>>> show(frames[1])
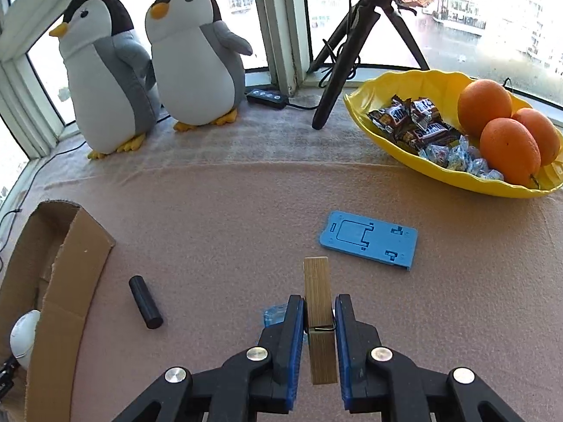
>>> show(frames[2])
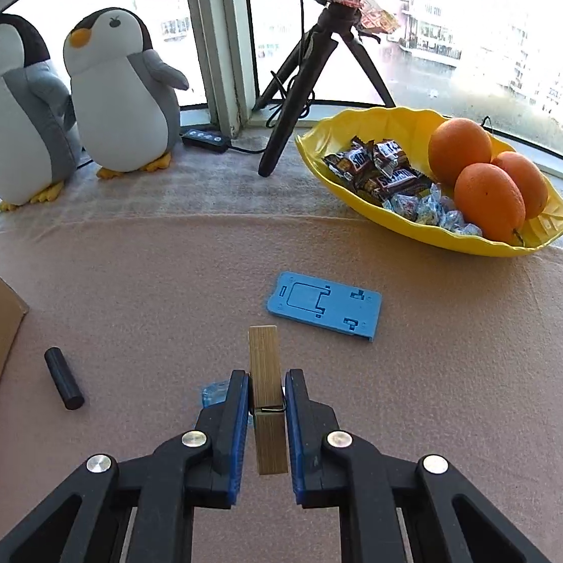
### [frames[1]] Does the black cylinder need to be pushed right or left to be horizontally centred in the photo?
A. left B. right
B.

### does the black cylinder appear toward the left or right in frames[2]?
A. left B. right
A.

